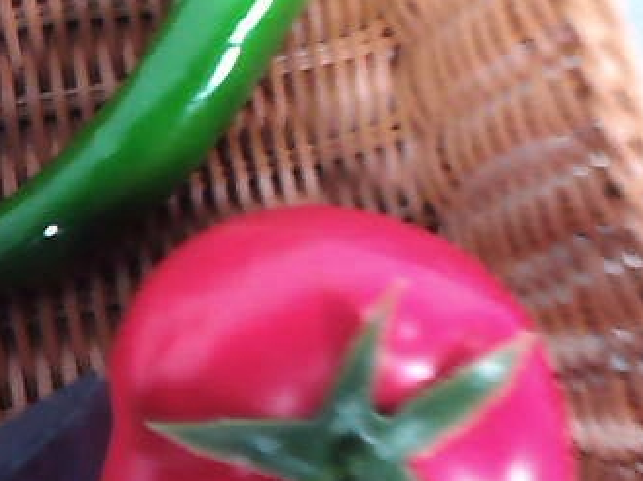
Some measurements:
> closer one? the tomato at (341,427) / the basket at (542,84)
The tomato
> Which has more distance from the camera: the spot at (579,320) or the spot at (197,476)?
The spot at (579,320)
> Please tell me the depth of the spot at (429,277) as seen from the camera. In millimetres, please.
Around 141 millimeters
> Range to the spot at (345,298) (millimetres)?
Around 135 millimeters
